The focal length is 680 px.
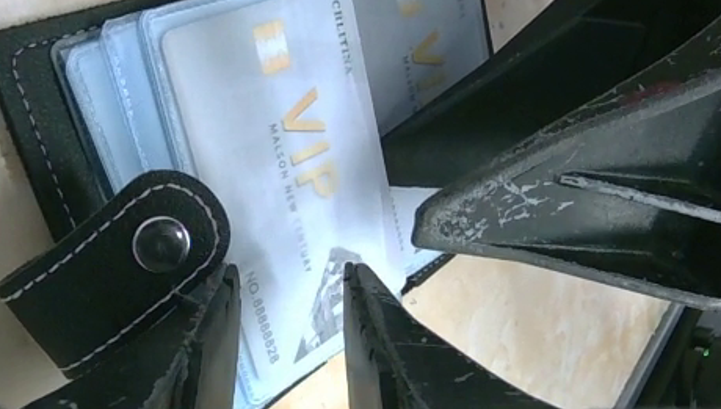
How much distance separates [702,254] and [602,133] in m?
0.049

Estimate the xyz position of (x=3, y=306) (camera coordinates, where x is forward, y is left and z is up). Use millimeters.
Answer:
(120, 67, -19)

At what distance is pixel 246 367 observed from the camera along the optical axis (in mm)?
158

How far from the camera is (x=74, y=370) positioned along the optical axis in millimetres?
116

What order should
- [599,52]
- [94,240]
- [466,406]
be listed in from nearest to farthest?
[466,406] → [94,240] → [599,52]

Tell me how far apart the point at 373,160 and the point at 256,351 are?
0.059 meters

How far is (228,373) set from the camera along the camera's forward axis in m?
0.126

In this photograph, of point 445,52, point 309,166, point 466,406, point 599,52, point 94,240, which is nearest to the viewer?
point 466,406

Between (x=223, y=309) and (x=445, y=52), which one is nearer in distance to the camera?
(x=223, y=309)

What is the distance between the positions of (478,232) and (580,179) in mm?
26

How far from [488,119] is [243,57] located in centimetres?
7.4

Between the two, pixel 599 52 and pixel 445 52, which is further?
pixel 445 52

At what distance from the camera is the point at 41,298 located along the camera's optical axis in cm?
11.1

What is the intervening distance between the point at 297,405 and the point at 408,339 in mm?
93

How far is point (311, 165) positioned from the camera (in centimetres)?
16.5

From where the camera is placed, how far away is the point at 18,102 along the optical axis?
0.117 metres

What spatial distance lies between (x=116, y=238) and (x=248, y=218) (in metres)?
0.042

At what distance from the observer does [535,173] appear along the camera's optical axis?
157 millimetres

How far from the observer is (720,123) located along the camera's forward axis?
6.41 inches

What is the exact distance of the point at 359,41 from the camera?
18.1cm

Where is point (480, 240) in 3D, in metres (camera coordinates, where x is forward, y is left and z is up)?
(0.163, -0.028, -0.008)

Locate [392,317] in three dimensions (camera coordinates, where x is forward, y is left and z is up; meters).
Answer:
(0.110, -0.005, -0.018)

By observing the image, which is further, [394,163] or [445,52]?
[445,52]
